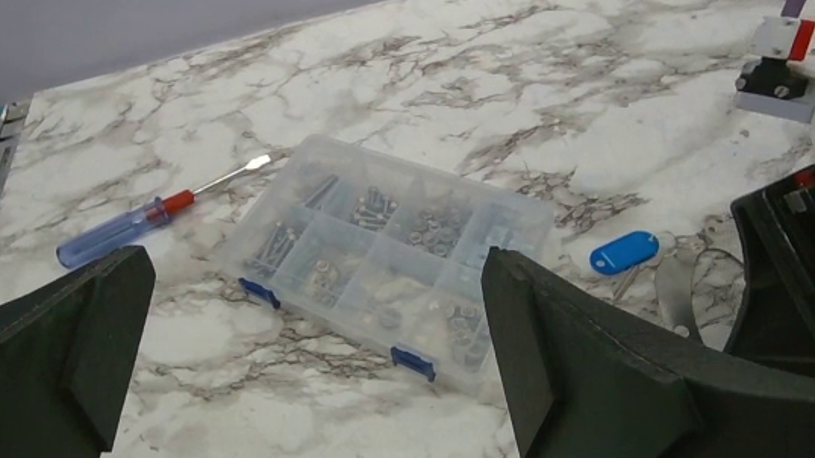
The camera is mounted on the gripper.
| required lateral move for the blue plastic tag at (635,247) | right |
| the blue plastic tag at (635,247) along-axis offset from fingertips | 15 cm |
